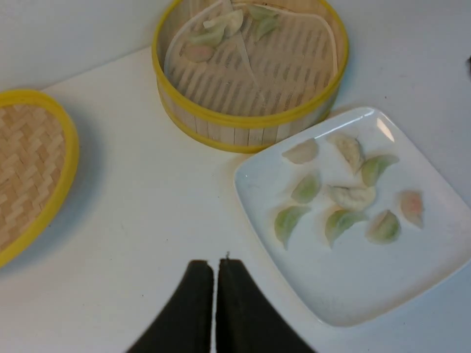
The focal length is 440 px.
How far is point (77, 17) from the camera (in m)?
0.58
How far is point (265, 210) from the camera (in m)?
0.53
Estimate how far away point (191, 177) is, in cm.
56.7
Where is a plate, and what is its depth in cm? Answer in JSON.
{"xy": [379, 279], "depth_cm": 48.6}
